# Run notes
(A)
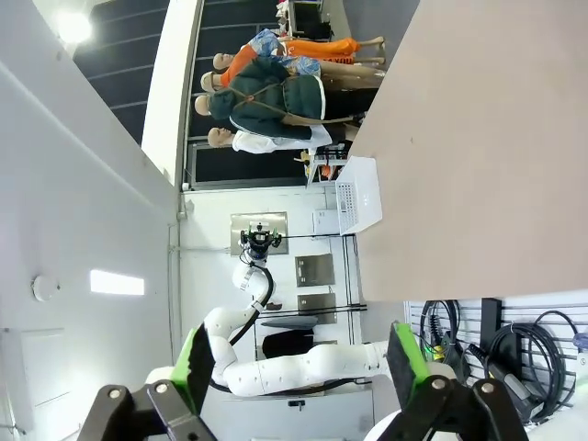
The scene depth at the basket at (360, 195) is 3.5 feet.
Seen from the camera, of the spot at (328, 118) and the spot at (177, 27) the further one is the spot at (177, 27).
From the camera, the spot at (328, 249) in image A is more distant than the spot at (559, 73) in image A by 13.0 feet.
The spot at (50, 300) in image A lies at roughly 5.1 feet from the camera.
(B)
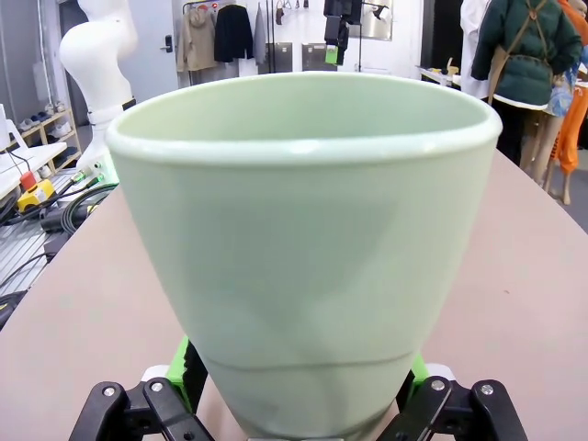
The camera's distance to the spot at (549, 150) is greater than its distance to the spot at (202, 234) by 5.2 feet.
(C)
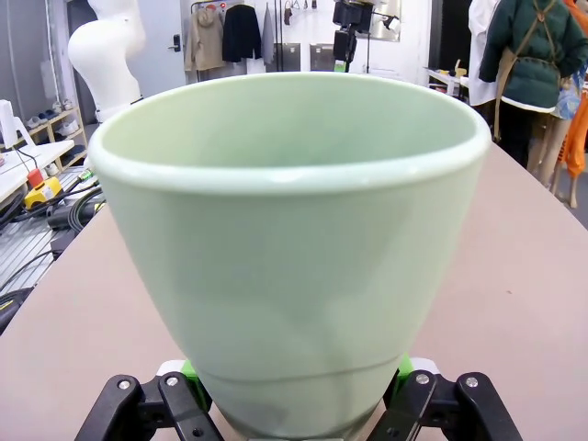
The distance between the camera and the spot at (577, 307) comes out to 0.7 feet.
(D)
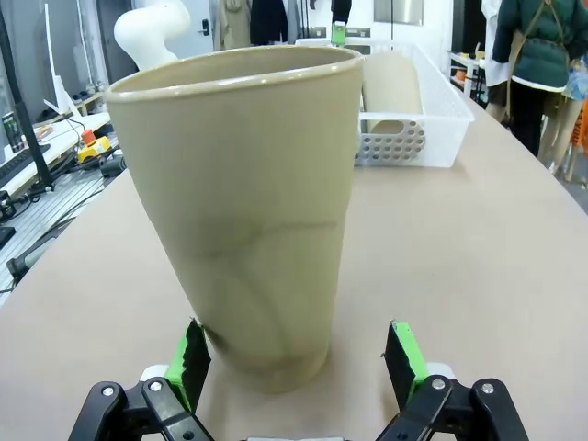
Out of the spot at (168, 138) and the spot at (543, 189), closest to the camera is the spot at (168, 138).
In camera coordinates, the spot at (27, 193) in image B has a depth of 1.9 feet.
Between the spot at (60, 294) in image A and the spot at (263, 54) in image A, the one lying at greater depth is the spot at (263, 54) in image A.
